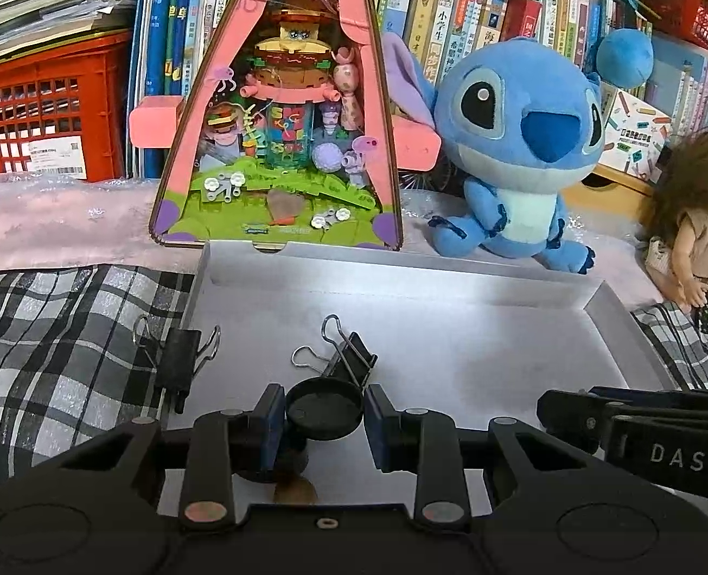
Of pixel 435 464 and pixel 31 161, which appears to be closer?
pixel 435 464

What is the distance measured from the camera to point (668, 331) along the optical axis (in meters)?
0.29

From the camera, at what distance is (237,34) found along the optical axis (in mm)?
186

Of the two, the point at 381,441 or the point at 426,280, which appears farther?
the point at 426,280

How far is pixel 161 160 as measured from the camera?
324 millimetres

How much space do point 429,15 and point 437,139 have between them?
0.15 metres

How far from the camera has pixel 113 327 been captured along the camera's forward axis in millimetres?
188

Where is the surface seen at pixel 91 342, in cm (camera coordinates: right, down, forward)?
(-13.4, 2.8, 17.5)

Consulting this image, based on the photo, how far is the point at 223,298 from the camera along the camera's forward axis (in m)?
0.23

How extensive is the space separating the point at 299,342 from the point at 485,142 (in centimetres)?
18.9

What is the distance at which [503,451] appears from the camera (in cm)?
7.8

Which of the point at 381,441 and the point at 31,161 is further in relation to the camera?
the point at 31,161

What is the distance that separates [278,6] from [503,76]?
0.16 metres

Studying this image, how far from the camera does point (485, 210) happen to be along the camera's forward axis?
12.15 inches

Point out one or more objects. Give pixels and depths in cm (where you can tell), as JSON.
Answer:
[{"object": "shallow white box lid", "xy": [438, 303], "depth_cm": 26.0}, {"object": "blue plush", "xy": [520, 145], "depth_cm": 25.6}, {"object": "pink triangular toy house", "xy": [280, 113], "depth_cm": 24.2}, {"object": "doll", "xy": [704, 227]}, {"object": "black binder clip", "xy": [349, 359], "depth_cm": 20.2}, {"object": "round black disc", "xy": [324, 409], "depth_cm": 16.2}]

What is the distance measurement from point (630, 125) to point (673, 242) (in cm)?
15.2

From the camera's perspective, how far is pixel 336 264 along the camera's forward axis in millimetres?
240

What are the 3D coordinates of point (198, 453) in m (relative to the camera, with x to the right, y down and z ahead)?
(-0.032, 0.034, 0.074)
